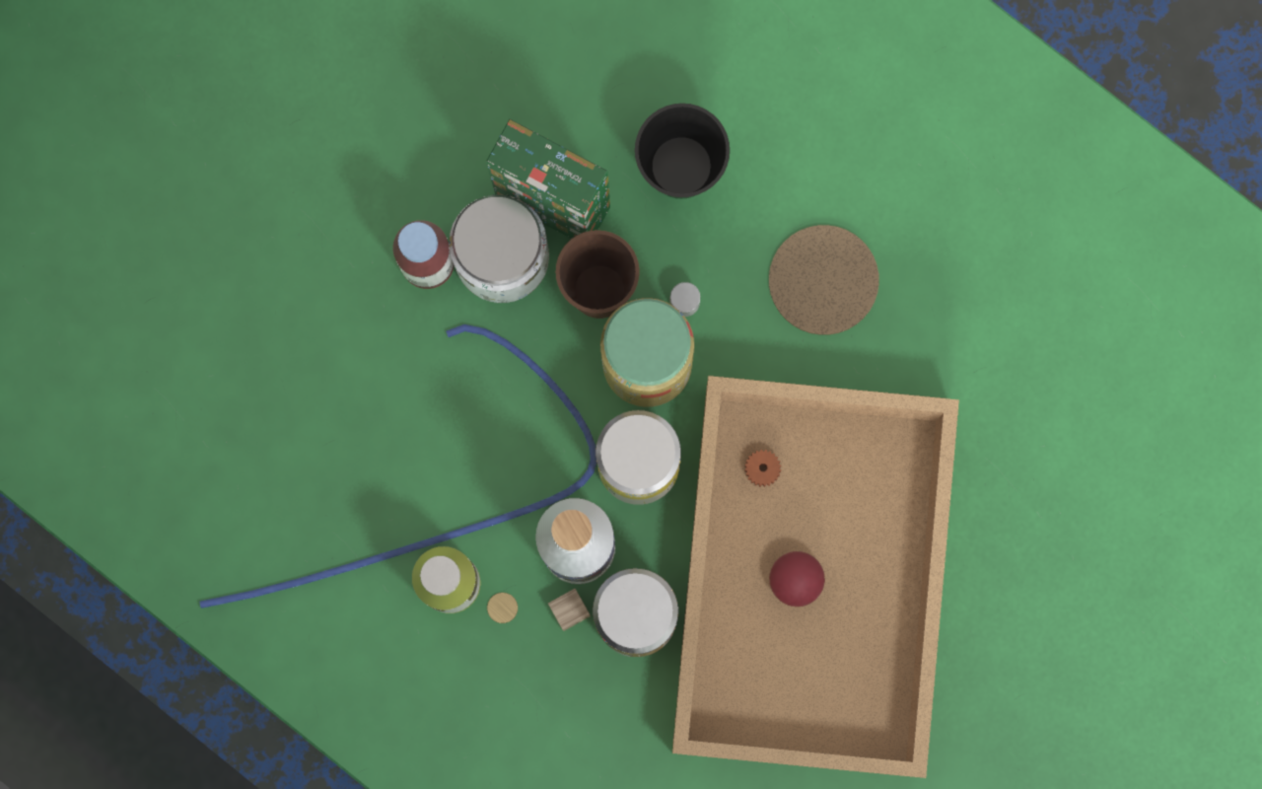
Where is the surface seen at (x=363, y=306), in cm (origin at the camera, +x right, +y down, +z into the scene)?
(-22.0, -7.2, 272.5)

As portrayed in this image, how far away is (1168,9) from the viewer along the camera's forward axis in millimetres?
3538

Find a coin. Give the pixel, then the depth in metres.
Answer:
(502, 608), 2.698 metres

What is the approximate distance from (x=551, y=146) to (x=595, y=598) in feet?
1.155

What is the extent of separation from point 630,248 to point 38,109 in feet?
1.705

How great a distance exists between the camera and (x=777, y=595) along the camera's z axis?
8.748 ft

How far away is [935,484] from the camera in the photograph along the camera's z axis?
8.710 feet

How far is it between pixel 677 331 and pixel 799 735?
0.358 m

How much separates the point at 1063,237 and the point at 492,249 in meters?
0.476

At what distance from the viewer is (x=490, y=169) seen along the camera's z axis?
2.581 metres

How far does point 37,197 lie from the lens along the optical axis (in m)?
2.736

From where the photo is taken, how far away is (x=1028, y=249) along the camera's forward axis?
8.947ft

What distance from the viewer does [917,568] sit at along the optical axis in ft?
8.852

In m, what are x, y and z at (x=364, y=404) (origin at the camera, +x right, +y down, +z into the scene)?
(-0.218, 0.008, 2.717)

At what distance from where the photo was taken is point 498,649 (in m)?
2.696
